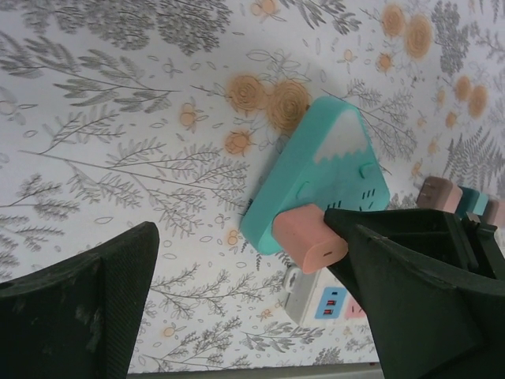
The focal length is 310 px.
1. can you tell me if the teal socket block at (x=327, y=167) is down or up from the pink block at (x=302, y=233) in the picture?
Up.
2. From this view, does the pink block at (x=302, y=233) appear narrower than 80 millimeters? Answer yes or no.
Yes.
